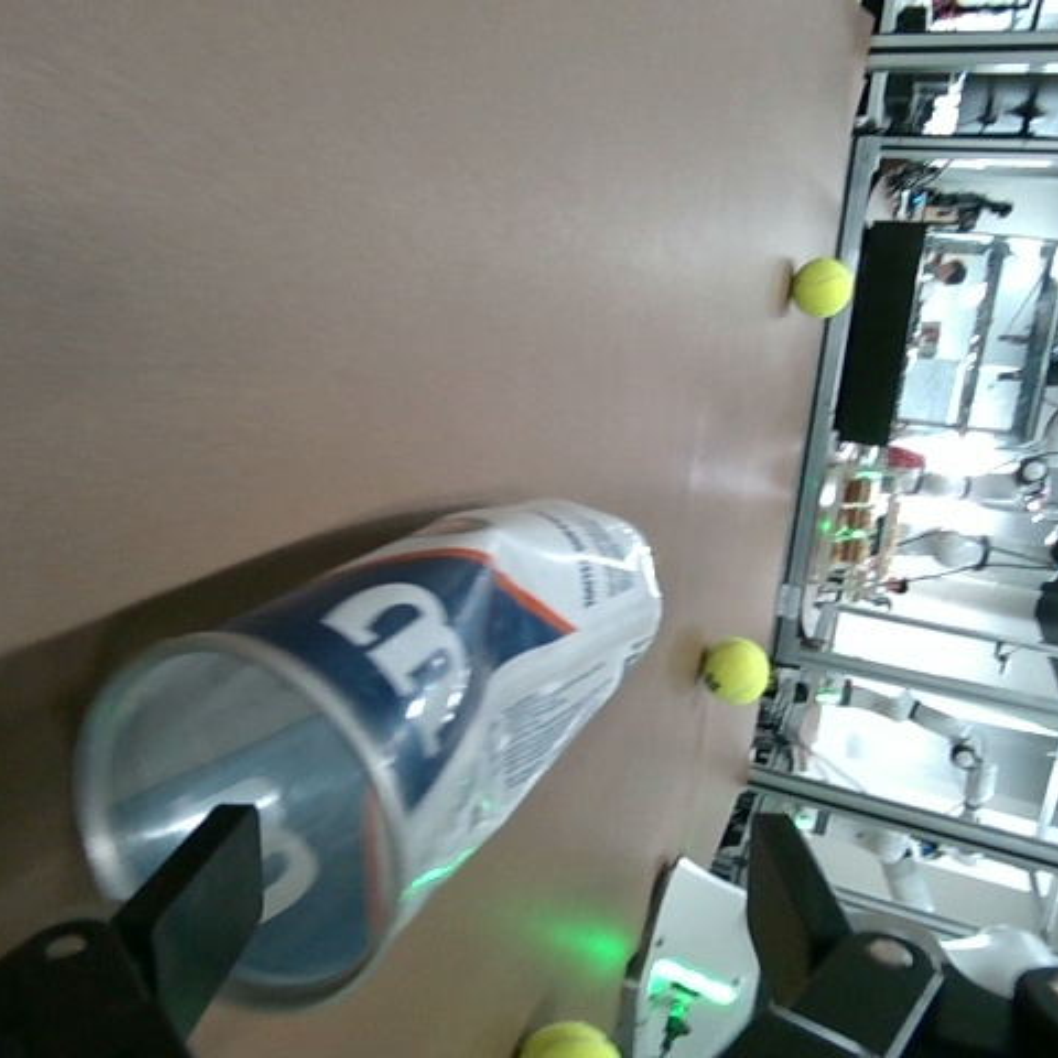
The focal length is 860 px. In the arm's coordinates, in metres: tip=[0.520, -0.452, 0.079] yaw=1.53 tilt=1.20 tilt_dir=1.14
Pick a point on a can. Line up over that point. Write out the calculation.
Can: pixel (384, 706)
Going straight down, the gripper lands at: (385, 822)
Error right in the image ~ 0.012 m
Error up in the image ~ 0.020 m
Image right, in the arm's axes = (cos(yaw), sin(yaw)) = (cos(1.53), sin(1.53)) = (0.041, 0.999)
Image up, in the arm's axes = (-sin(yaw), cos(yaw)) = (-0.999, 0.041)
Move = error right * image right + error up * image up = 0.012 * (0.041, 0.999) + 0.020 * (-0.999, 0.041) = (-0.019, 0.013) m
Target = tip + move = (0.520, -0.452) + (-0.019, 0.013) = (0.501, -0.439) m
Distance to move = sqrt((-0.019)**2 + 0.013**2) = 0.023 m
Already lined up (within 0.02 m)? 0.023 >= 0.02, so no
